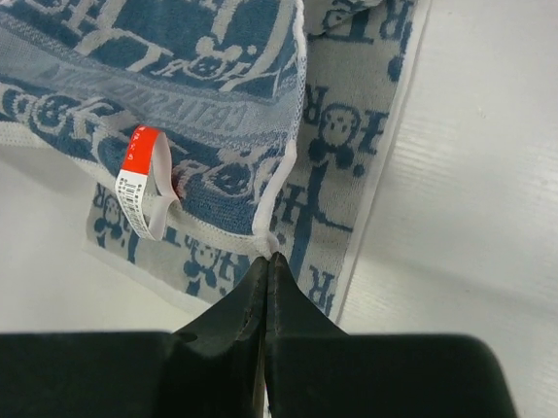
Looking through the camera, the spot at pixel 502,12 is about 18.7 cm away.
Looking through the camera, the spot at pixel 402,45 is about 21.1 cm away.
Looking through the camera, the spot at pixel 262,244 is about 13.8 cm away.
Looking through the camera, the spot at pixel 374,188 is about 22.1 cm away.
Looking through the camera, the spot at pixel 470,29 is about 19.4 cm away.
